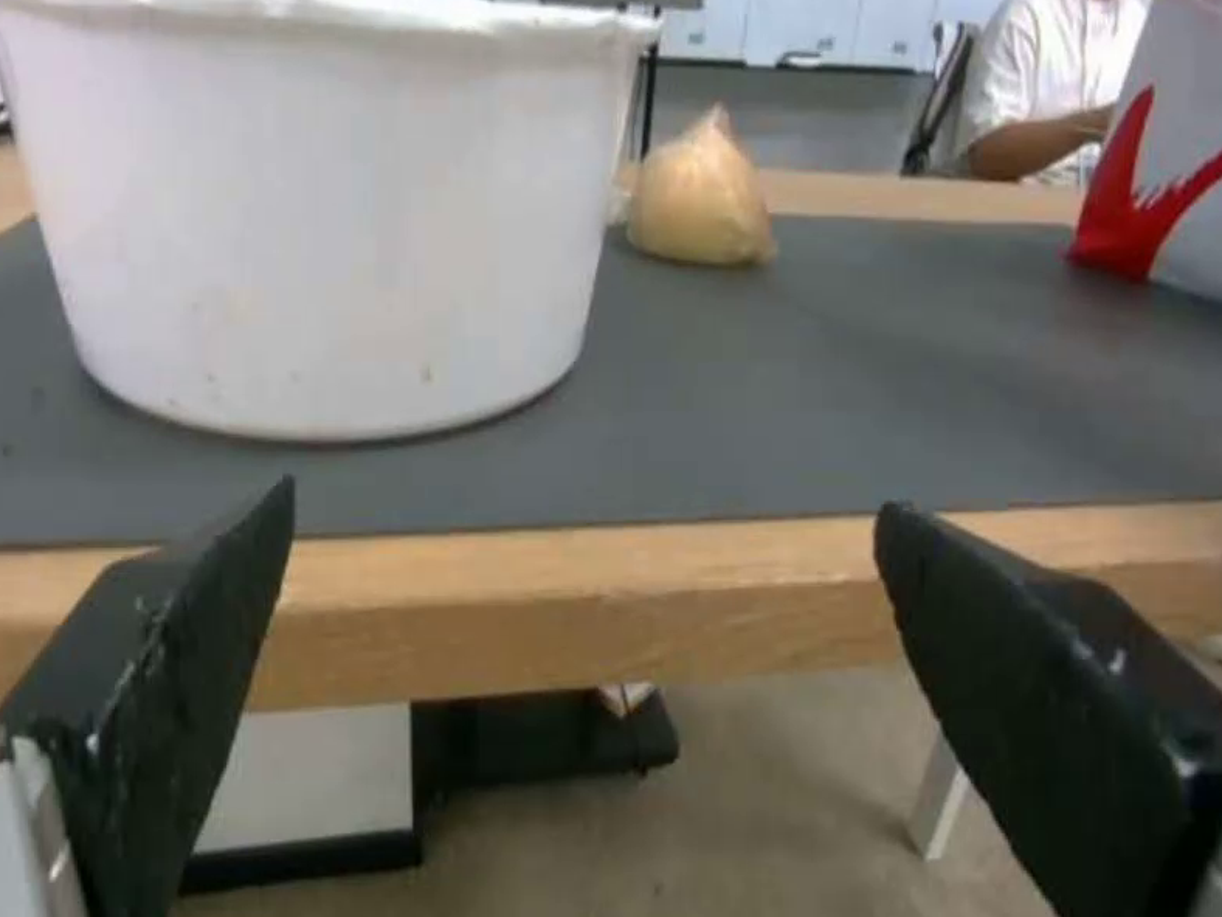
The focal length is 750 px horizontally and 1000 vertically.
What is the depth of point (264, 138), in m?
0.195
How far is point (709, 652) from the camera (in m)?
0.224
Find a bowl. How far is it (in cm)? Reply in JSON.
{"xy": [309, 211], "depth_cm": 20.7}
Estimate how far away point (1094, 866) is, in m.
0.083
